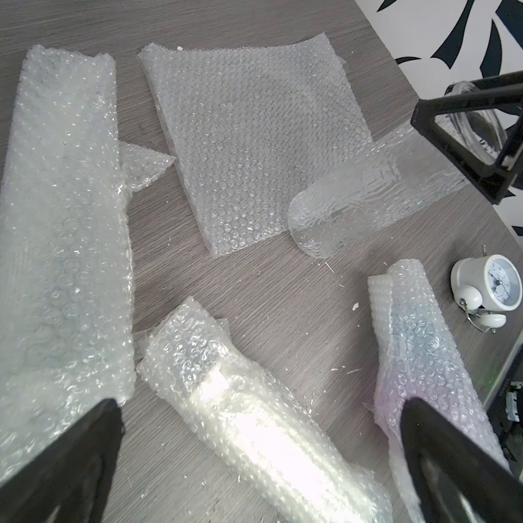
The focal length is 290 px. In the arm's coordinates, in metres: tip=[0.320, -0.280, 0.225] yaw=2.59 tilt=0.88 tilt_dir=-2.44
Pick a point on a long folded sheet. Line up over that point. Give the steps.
Long folded sheet: at (57, 249)
Spot straight below the gripper: (188, 388)
Error right in the picture ≈ -0.099 m
Error up in the picture ≈ 0.085 m
Picture right, in the arm's axes = (cos(yaw), sin(yaw)) = (cos(2.59), sin(2.59)) = (-0.852, 0.524)
Picture up, in the arm's axes = (-sin(yaw), cos(yaw)) = (-0.524, -0.852)
Move = error right * picture right + error up * picture up = -0.099 * (-0.852, 0.524) + 0.085 * (-0.524, -0.852) = (0.040, -0.124) m
Goal = tip + move = (0.320, -0.280) + (0.040, -0.124) = (0.360, -0.404) m
Distance to move = sqrt(0.040^2 + (-0.124)^2) = 0.130 m
Already lined up (within 0.02 m)? 0.130 >= 0.02, so no
